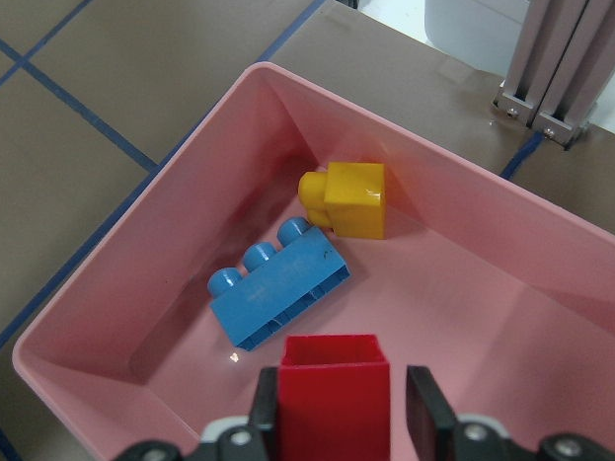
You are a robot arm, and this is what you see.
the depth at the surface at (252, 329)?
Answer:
311 mm
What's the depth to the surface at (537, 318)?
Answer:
311 mm
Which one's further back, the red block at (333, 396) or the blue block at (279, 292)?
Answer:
The blue block
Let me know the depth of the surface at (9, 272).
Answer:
410 mm
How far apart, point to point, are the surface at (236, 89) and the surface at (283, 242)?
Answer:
113 mm
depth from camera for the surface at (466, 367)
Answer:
309 mm
